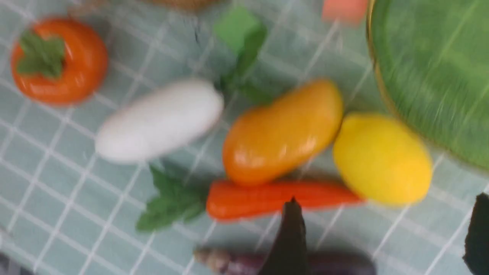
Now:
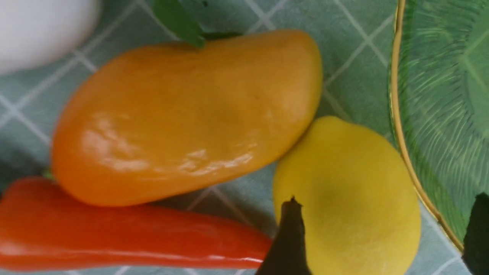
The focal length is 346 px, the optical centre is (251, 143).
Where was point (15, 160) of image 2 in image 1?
[202, 179]
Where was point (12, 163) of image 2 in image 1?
[201, 181]
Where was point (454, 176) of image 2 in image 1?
[470, 126]
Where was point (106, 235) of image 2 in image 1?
[252, 202]
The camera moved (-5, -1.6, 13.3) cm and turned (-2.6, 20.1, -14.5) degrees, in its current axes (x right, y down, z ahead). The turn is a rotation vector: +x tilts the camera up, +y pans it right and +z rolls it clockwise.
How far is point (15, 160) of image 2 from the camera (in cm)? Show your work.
In image 1: (202, 179)
Lens distortion: small
Without the rotation = (202, 179) rotated by (2.6, -20.1, 14.5) degrees = (61, 135)
Disparity in x = 61 - 15 = 46 px
Pixels from centre = 61 - 251 = -190 px
Depth = (focal length * move right - pixels from centre * move ahead) / disparity = (346 * (-5) - (-190) * 13.3) / 46 = (-1730 - (-2527)) / 46 = 797 / 46 = 17.3 cm
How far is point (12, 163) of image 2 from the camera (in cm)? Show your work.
In image 1: (201, 181)
Lens distortion: small
Without the rotation = (201, 181) rotated by (2.6, -20.1, 14.5) degrees = (59, 137)
Disparity in x = 59 - 12 = 47 px
Pixels from centre = 59 - 251 = -192 px
Depth = (focal length * move right - pixels from centre * move ahead) / disparity = (346 * (-5) - (-192) * 13.3) / 47 = (-1730 - (-2553.6)) / 47 = 823.6 / 47 = 17.5 cm
